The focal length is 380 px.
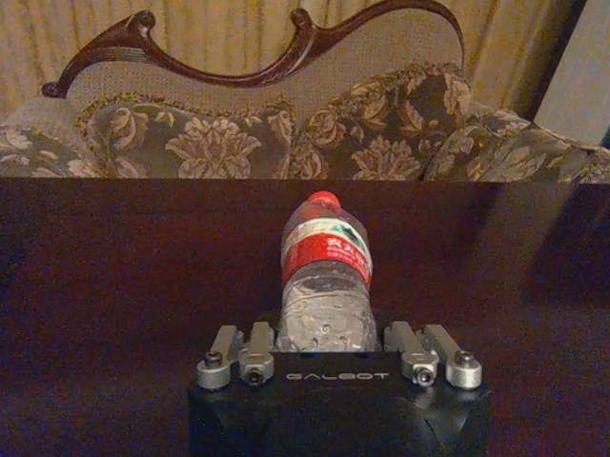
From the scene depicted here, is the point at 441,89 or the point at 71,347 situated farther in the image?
the point at 441,89

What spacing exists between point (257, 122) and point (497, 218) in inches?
41.82

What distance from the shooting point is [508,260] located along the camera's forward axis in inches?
14.12

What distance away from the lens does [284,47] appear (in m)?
1.903

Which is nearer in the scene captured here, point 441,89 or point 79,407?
point 79,407

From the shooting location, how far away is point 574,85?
1.970 meters

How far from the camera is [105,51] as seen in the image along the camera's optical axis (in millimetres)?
1286

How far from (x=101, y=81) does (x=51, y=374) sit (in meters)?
1.362

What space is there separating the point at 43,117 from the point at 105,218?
107.9cm

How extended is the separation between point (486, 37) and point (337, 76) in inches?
52.81

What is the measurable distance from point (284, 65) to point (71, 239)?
140.6 cm

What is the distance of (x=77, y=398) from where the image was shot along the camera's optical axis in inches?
7.42

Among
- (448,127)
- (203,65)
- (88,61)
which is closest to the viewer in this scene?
(88,61)

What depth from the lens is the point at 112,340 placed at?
0.728 feet

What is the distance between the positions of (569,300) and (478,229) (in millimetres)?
112

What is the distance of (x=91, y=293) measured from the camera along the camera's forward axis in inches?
9.84

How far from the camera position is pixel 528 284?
32.9cm

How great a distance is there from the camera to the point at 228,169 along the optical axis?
51.89 inches

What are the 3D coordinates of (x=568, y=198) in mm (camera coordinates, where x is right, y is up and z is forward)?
(369, 50, 524)

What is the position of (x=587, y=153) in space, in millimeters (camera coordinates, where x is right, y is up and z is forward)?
(785, 224, 1038)

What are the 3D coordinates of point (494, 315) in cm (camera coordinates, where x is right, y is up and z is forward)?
(14.4, -6.3, 28.7)

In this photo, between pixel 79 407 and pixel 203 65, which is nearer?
pixel 79 407

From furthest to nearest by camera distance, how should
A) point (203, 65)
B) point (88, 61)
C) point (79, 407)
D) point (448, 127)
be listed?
point (203, 65) → point (448, 127) → point (88, 61) → point (79, 407)
